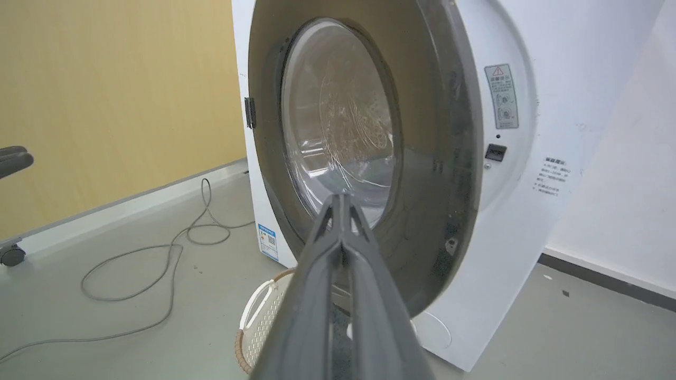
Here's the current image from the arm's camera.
Work out how far pixel <507, 74> is from pixel <485, 238>. Give it in meters. Answer: 0.228
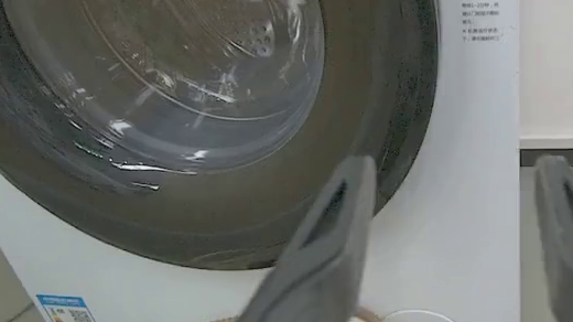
Work out how far pixel <152, 130> is from pixel <496, 165>. Give it in meters. Answer: 0.352
